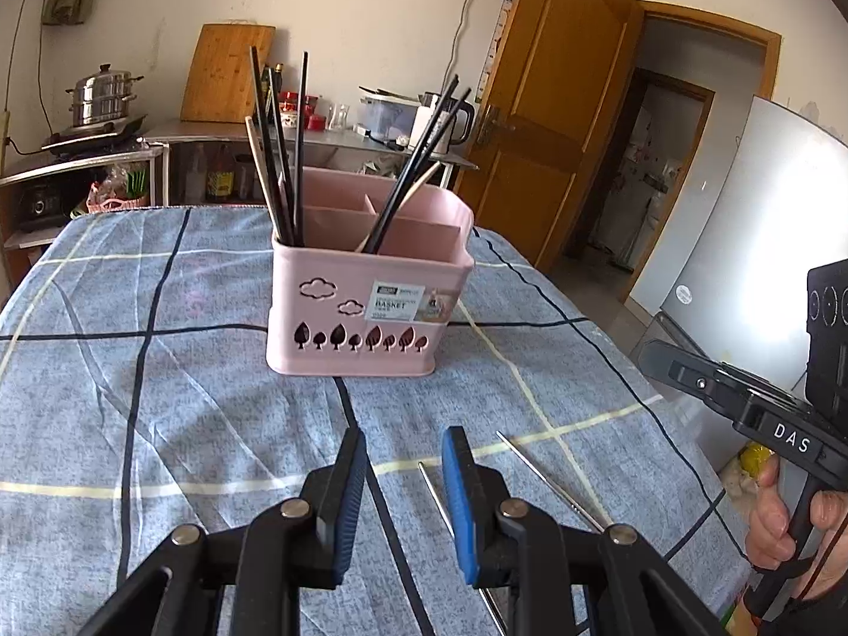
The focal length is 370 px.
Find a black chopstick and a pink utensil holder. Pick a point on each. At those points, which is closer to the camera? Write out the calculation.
Black chopstick: pixel (299, 191), depth: about 22.7 cm
Pink utensil holder: pixel (345, 312), depth: about 26.1 cm
Compare the depths: 22.7 < 26.1
Closer: black chopstick
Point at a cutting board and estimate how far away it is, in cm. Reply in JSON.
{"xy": [220, 91], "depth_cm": 104.2}
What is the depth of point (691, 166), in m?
1.821
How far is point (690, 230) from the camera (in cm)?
197.6
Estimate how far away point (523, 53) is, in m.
1.064
